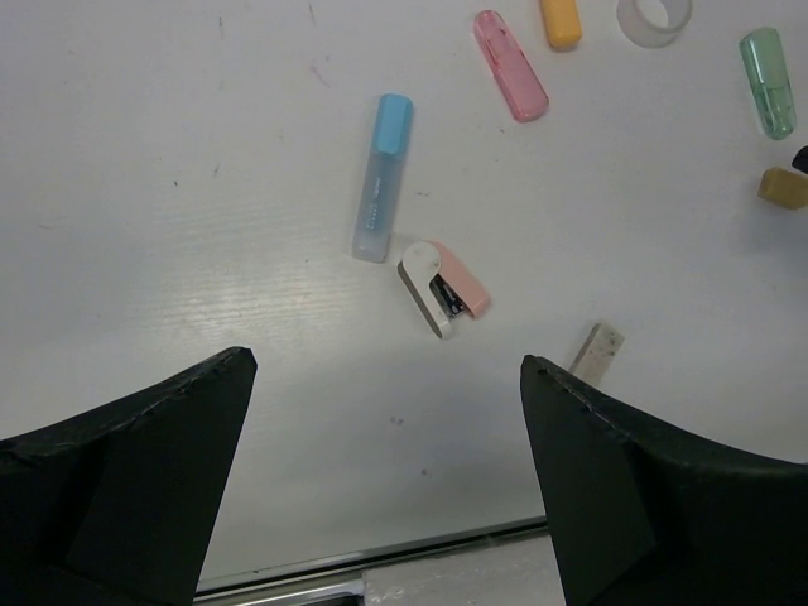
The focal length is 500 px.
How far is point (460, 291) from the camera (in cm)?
32.8
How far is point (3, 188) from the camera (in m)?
0.320
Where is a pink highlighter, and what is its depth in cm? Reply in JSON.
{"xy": [509, 66], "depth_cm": 35.5}
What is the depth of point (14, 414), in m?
0.313
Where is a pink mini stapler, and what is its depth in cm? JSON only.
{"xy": [443, 289], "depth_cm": 33.0}
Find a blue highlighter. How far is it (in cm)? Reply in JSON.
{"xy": [381, 176], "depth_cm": 33.8}
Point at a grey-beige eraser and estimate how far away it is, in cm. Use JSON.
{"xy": [596, 350], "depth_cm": 35.1}
